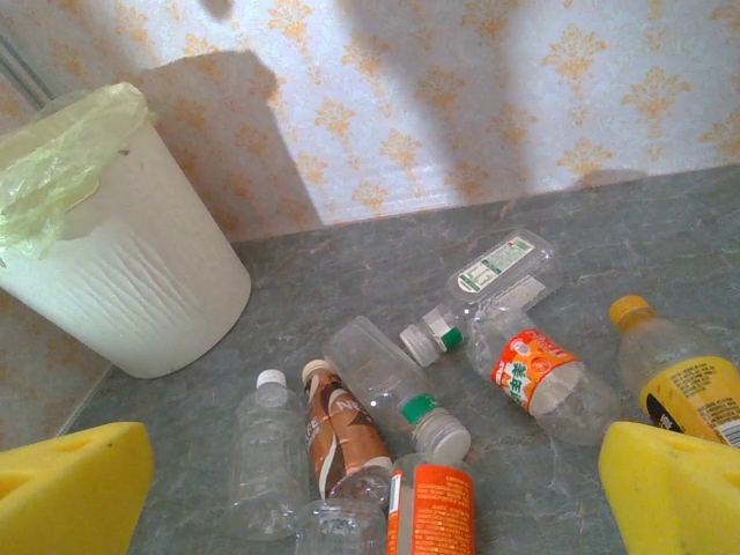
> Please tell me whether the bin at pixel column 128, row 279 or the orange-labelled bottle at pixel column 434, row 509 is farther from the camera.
the bin
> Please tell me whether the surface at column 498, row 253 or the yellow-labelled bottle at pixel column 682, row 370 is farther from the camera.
the surface at column 498, row 253
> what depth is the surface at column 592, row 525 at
29.8 cm
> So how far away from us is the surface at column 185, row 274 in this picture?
54.4 cm
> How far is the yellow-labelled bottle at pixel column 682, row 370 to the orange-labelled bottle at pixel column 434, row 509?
18.2 cm
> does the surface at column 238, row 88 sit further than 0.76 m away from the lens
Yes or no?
no
